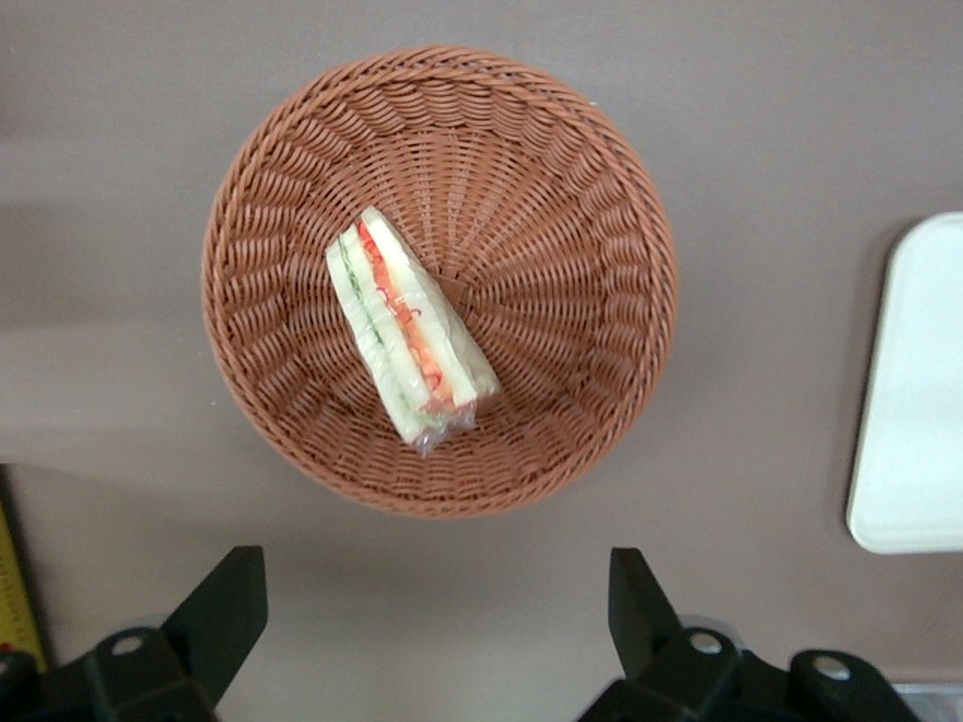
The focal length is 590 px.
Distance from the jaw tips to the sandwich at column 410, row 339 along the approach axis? 16.5 centimeters
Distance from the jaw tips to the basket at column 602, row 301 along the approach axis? 25.2 centimeters
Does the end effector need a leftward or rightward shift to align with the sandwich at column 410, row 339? left
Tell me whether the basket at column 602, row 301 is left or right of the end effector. right
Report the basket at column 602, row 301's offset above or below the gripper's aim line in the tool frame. 5.8 centimeters up
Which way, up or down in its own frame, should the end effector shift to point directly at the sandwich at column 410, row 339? up
